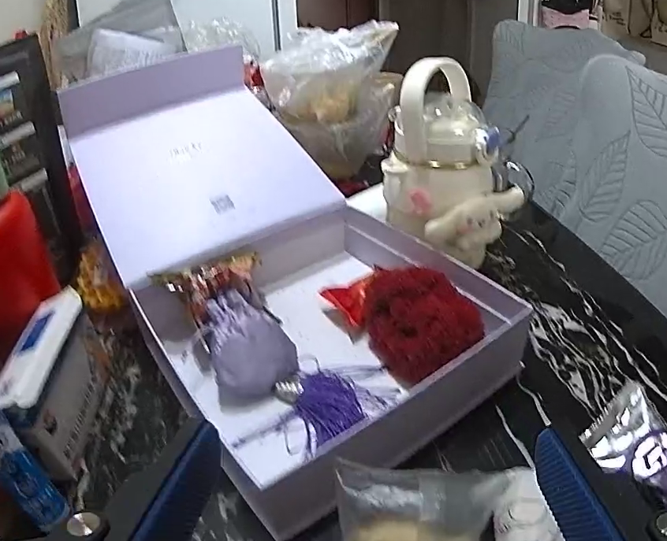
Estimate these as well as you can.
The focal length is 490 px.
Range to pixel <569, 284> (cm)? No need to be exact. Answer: About 43 centimeters
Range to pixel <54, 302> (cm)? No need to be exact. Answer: About 32 centimeters
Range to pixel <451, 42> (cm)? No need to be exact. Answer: About 272 centimeters
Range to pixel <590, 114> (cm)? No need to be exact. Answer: About 56 centimeters
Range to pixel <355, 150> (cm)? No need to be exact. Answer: About 63 centimeters
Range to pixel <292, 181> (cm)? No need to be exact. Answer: About 47 centimeters
